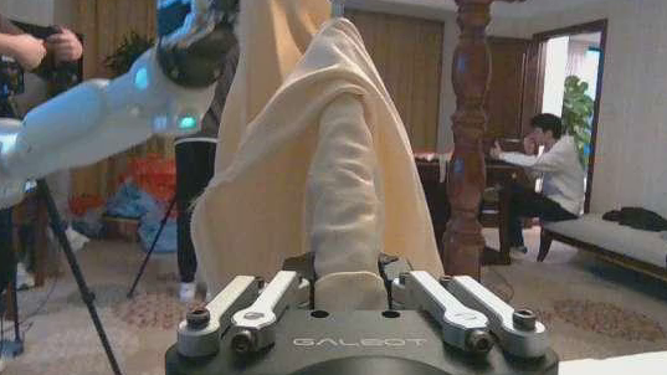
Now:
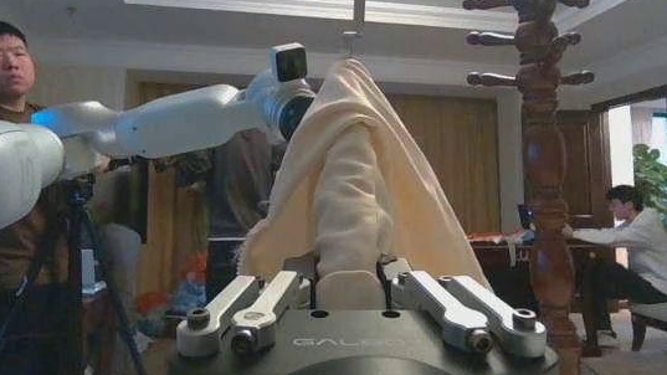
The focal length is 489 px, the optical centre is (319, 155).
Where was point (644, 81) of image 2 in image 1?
[584, 13]
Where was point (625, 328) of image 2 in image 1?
[534, 242]
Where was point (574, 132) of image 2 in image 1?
[514, 60]
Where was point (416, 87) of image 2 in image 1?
[367, 2]
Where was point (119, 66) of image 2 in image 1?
out of view
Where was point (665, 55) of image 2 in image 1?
out of view
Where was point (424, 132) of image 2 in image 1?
[371, 49]
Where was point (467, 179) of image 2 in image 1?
[409, 99]
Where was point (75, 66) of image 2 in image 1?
out of view
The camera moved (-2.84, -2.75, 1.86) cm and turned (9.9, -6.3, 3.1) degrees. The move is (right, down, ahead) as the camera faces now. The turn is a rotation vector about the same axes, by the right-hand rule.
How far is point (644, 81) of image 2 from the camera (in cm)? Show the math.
In image 1: (584, 13)
Lens distortion: small
Corrected for the turn = (584, 13) rotated by (-9.9, 6.3, -3.1) degrees = (640, 79)
Shift in x = 640 - 644 = -4 px, too small to triangulate
Depth by eye: about 441.9 cm
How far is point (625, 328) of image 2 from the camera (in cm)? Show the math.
In image 1: (534, 242)
Lens distortion: small
Corrected for the turn = (534, 242) rotated by (-9.9, 6.3, -3.1) degrees = (621, 326)
Shift in x = 621 - 625 = -4 px, too small to triangulate
Depth by eye: about 410.4 cm
